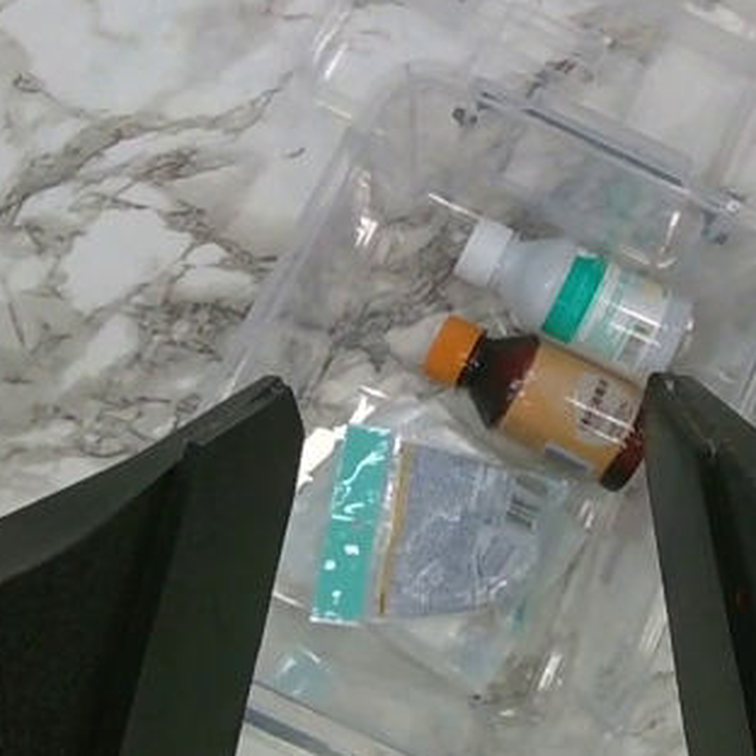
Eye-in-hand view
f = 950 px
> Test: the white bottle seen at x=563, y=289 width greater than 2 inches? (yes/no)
No
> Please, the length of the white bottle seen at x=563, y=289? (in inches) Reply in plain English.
End to end, the white bottle seen at x=563, y=289 spans about 3.9 inches.
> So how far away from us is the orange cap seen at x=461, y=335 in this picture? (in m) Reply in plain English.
Measured from the camera, the orange cap seen at x=461, y=335 is 0.398 meters away.
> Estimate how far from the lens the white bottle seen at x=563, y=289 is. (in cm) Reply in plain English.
The range from the camera to the white bottle seen at x=563, y=289 is 39.7 centimeters.
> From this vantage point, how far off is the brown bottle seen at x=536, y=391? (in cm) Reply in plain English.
The estimated depth of the brown bottle seen at x=536, y=391 from the camera is 38.7 centimeters.
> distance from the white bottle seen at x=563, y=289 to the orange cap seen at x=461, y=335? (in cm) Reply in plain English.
The white bottle seen at x=563, y=289 and the orange cap seen at x=461, y=335 are 4.7 centimeters apart.
